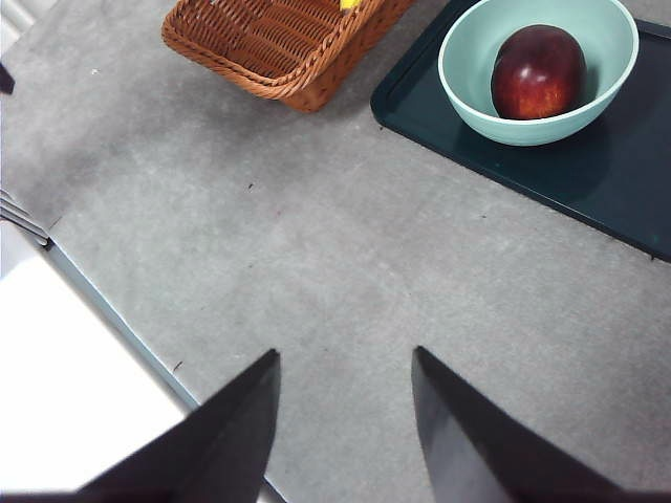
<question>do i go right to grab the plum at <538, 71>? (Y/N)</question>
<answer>Y</answer>
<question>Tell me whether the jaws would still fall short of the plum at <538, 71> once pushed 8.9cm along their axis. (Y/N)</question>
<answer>Y</answer>
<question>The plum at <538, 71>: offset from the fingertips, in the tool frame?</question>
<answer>right by 12.2cm, up by 6.9cm, forward by 21.5cm</answer>
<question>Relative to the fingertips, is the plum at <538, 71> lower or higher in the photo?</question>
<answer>higher</answer>
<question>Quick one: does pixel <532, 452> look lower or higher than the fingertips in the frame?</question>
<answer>lower</answer>
